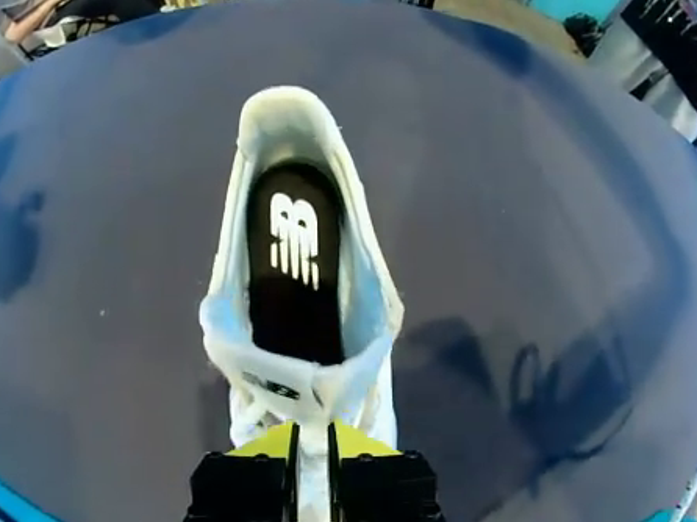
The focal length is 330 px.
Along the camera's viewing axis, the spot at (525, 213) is 10.6 inches out.
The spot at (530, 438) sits 8.8 inches from the camera.
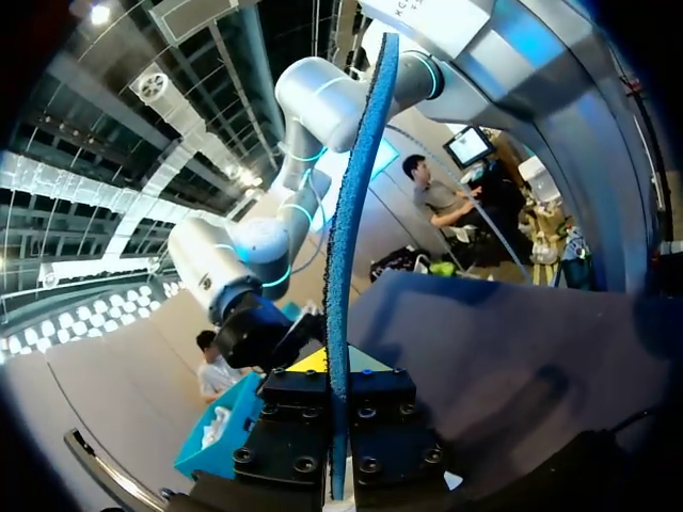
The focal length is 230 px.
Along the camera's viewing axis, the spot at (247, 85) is 137.6 inches out.
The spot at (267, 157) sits 215.8 inches from the camera.
